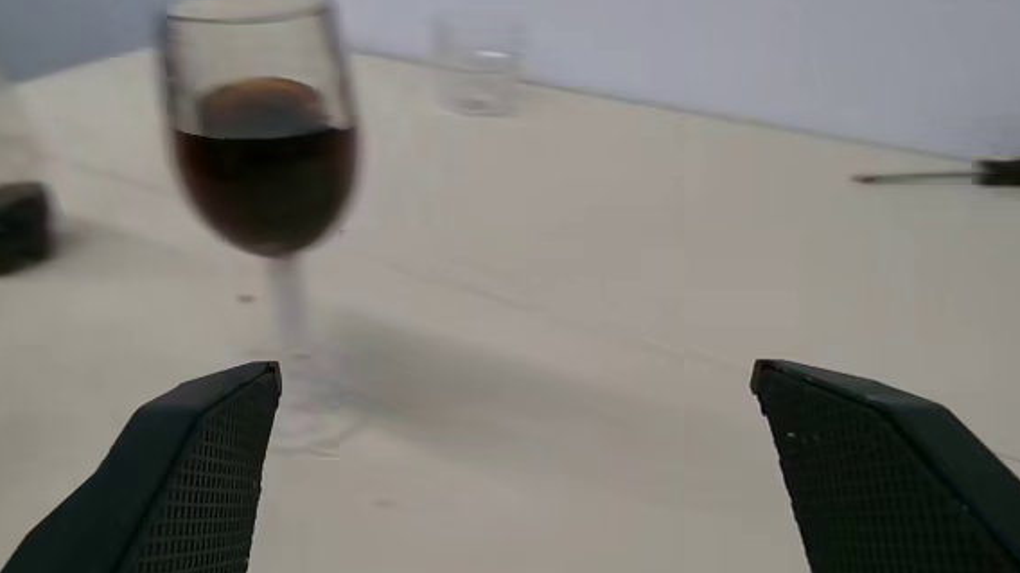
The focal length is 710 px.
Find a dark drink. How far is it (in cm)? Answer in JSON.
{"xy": [293, 200], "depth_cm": 23.7}
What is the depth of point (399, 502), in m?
0.259
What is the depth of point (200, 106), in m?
0.226
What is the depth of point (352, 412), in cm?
29.8
